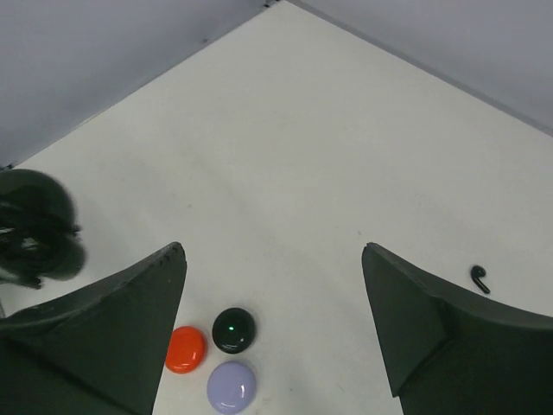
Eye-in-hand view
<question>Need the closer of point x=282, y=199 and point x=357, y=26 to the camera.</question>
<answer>Point x=282, y=199 is the nearer one.</answer>
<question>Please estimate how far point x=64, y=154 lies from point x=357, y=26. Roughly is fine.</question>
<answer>Just about 58cm.</answer>
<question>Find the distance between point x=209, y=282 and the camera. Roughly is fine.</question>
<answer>It's 42cm away.</answer>
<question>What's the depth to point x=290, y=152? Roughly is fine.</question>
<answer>50cm.</answer>
